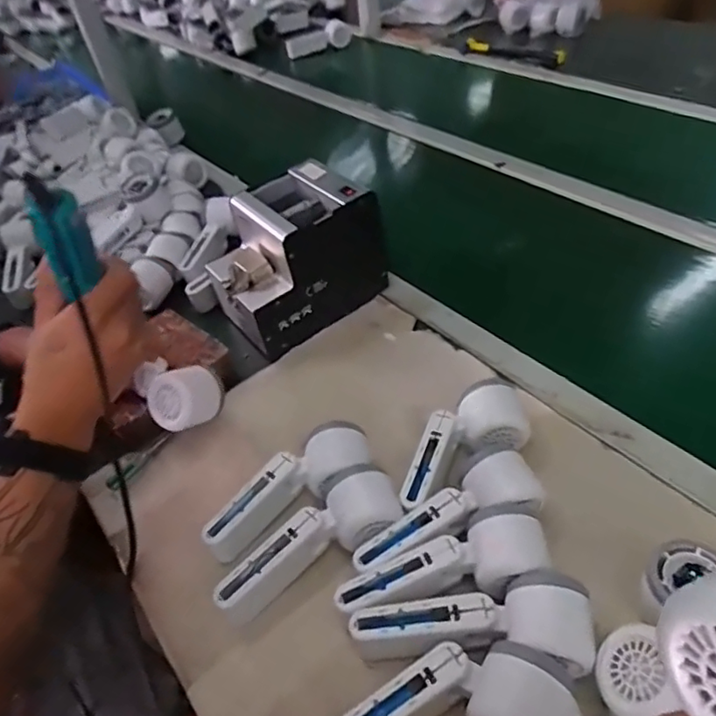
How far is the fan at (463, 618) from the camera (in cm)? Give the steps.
Edges: (349, 618), (595, 639)
True size ≈ 18.4 cm
Size in pixels = √((595 - 349)² + (639 - 618)²) = 247 px
Focal length ≈ 570 px
Depth = focal length × true size / size in pixels = 570 × 18.4 / 247 = 42.5 cm
